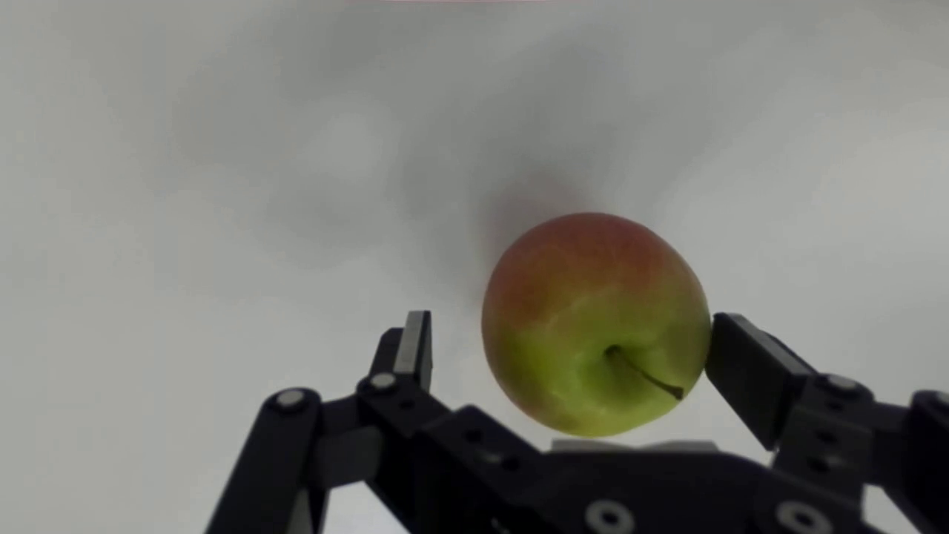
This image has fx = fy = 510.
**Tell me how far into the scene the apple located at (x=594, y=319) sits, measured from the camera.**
5.0in

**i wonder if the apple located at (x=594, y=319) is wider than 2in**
yes

